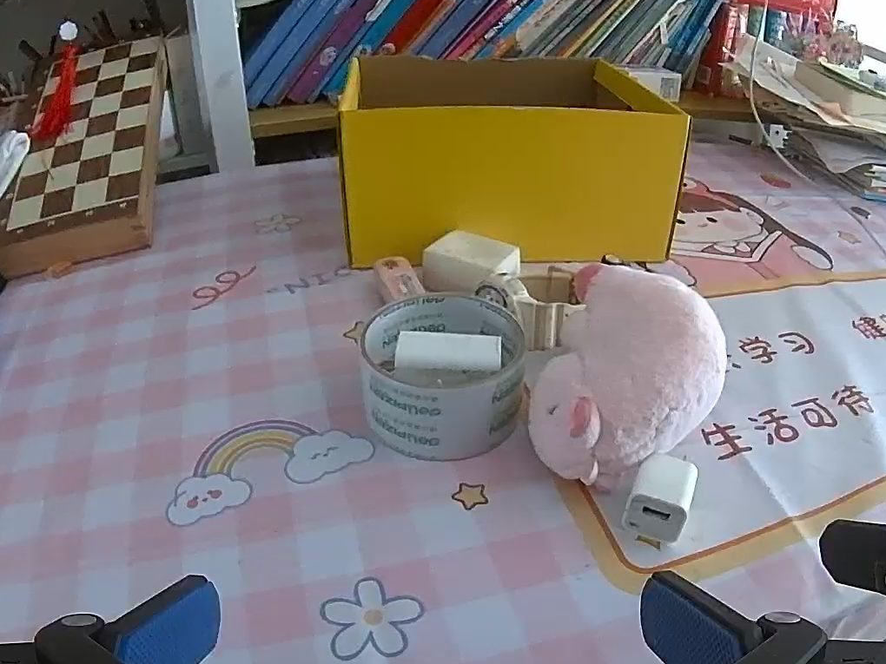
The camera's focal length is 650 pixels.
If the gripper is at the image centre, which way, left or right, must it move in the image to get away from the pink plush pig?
Left.
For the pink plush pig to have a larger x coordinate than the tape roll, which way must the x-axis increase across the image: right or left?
Right.
